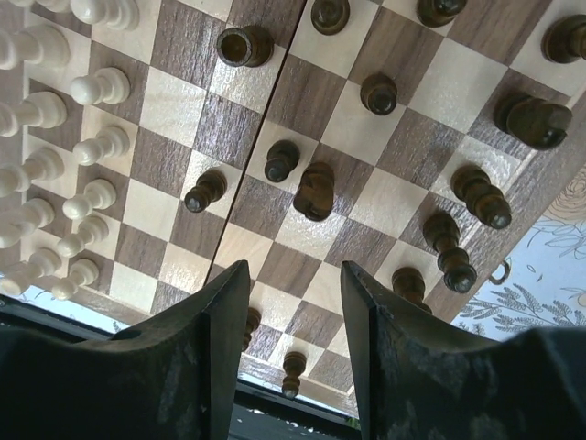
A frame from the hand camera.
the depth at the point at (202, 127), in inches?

7.0 in

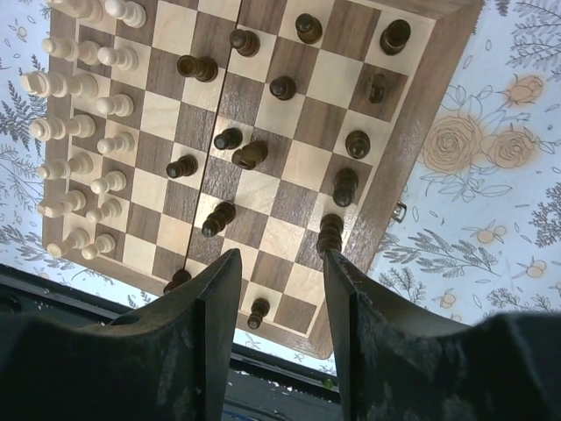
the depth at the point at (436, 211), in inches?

10.4 in

